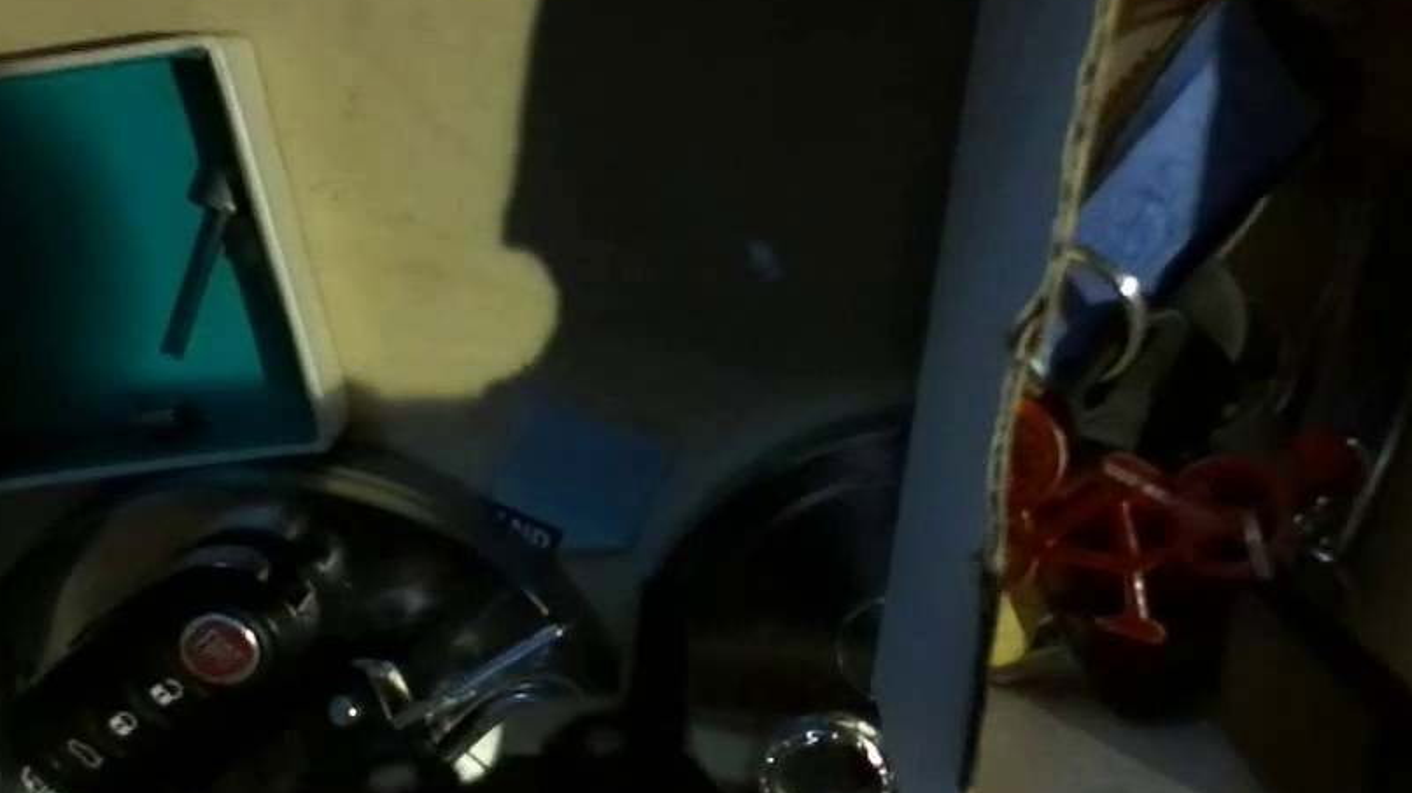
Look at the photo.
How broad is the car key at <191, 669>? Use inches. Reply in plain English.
The car key at <191, 669> measures 1.3 in across.

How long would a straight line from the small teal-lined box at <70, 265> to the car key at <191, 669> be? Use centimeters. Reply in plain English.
The 3D distance between the small teal-lined box at <70, 265> and the car key at <191, 669> comes to 7.7 cm.

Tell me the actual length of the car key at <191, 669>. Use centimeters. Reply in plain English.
At full length, the car key at <191, 669> measures close to 7.6 cm.

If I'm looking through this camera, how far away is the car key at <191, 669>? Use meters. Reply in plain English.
The distance between the lens and the car key at <191, 669> is 0.243 m.

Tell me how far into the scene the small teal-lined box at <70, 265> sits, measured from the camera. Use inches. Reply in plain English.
The distance from the camera to the small teal-lined box at <70, 265> is 8.8 in.

